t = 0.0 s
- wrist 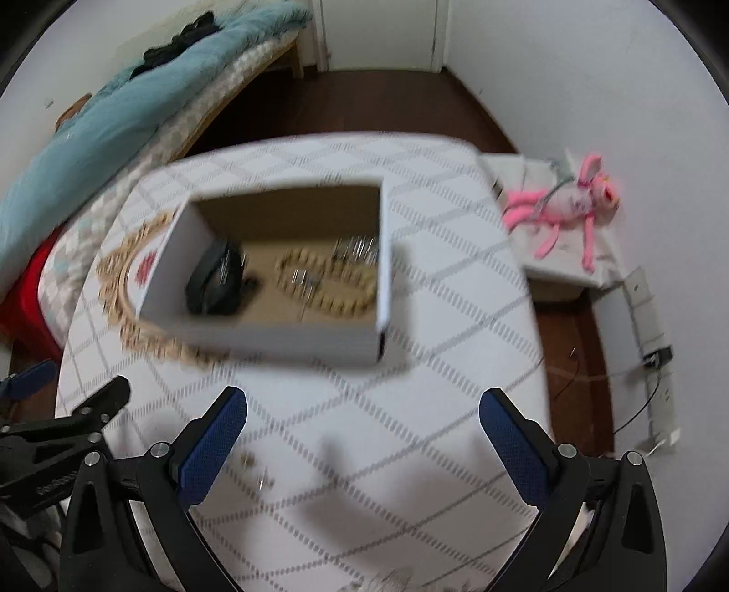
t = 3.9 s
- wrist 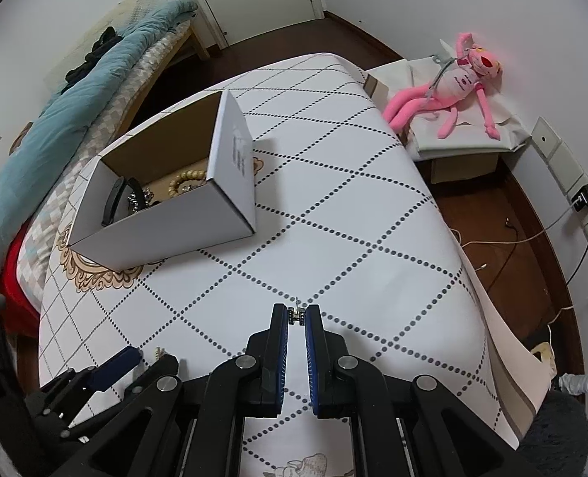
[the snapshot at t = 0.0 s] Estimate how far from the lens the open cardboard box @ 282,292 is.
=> About 23.9 centimetres.
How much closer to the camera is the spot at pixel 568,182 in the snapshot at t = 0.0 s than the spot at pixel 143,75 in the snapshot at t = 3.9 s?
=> 21.2 centimetres.
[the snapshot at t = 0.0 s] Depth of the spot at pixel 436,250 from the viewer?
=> About 25.5 centimetres.
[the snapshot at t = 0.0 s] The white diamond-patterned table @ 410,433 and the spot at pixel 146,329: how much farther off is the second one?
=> About 4.0 centimetres.
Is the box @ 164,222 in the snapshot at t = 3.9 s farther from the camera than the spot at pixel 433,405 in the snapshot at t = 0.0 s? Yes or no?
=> No.
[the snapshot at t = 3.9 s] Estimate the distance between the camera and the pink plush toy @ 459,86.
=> About 47.7 centimetres.
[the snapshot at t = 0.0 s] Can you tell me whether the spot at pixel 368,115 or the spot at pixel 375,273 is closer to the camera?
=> The spot at pixel 375,273.
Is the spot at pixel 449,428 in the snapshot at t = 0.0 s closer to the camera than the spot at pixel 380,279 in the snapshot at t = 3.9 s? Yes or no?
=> No.
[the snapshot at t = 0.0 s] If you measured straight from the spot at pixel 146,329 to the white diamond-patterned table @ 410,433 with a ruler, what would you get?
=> About 27.1 centimetres.
